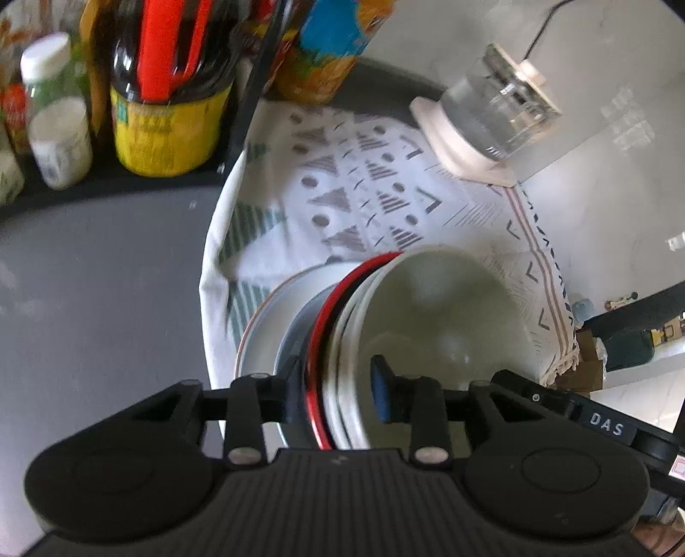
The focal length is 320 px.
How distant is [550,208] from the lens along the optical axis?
96.8 centimetres

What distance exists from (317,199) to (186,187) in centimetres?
12.8

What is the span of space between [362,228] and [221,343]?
18.2 centimetres

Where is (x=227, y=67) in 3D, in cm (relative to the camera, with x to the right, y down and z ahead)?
(-7.6, -15.0, 17.1)

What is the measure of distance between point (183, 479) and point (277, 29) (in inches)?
7.96

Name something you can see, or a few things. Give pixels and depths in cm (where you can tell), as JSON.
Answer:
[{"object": "white bowl", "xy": [441, 309], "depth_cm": 20.2}, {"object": "red-rimmed bowl", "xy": [325, 317]}, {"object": "dark grey bowl", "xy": [296, 338]}, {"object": "white plate", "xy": [274, 317], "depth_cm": 21.4}]

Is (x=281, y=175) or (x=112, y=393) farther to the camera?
(x=281, y=175)

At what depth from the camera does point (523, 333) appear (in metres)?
0.189

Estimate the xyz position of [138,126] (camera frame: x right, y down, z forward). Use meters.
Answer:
(-0.138, -0.111, 0.169)

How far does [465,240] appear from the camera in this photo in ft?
1.309

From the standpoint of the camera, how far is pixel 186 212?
0.819 feet

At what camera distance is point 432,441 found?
6.5cm

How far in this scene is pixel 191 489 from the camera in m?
0.046

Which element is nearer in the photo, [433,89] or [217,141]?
[217,141]

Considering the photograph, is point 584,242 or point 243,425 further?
point 584,242

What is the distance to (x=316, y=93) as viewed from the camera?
333mm

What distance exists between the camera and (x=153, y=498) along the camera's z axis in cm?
4.1

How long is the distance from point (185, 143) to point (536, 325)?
1.671 feet
